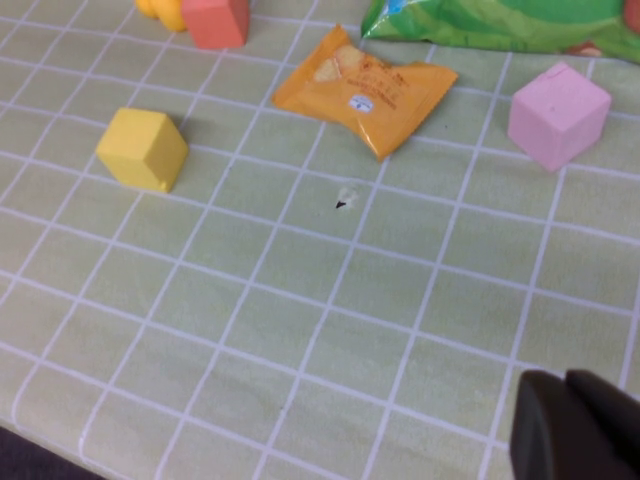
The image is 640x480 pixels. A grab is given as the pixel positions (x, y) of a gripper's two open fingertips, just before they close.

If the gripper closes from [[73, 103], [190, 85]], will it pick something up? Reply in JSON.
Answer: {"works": false, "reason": "misses"}

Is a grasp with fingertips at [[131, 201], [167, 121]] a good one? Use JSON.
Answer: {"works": true}

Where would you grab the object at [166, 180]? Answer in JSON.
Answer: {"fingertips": [[112, 207], [173, 112]]}

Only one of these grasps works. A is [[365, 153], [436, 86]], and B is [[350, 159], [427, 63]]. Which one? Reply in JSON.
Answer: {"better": "B", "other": "finger_hits_object"}

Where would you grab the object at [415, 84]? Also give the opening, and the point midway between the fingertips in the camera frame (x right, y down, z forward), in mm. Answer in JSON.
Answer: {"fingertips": [[364, 164], [470, 79]], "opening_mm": 86, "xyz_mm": [61, -80, 367]}

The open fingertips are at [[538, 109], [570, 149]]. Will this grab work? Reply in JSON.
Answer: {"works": false, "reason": "too_narrow"}

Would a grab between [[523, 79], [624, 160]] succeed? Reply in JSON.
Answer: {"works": true}

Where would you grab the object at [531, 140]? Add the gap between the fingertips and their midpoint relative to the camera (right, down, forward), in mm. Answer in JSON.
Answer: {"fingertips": [[471, 134], [638, 117]], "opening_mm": 89, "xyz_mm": [132, -72, 345]}

